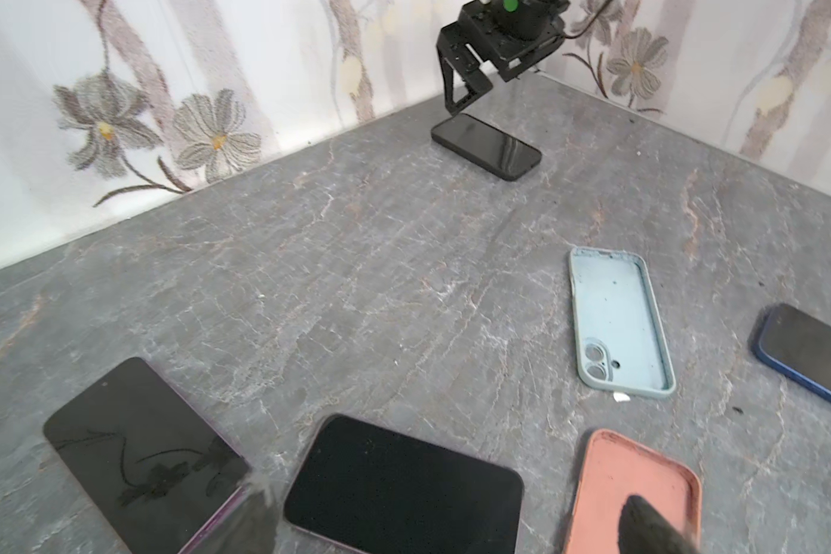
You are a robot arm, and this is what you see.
Between the pink phone case @ x=622, y=468 and the dark phone case @ x=769, y=361, which object is the closer one to the gripper's fingertips?
=> pink phone case
right or left: where does the dark phone case @ x=769, y=361 have to go to get to the purple phone @ x=160, y=473?
=> left
Which direction in the image, down or up, should the dark phone case @ x=769, y=361 be moved toward the purple phone @ x=160, y=473?
=> down
So if the arm pushes the gripper 300 mm forward, do the fingertips end up past the purple phone @ x=160, y=473 or not? Write 1 for yes and 0 for no.
=> 1
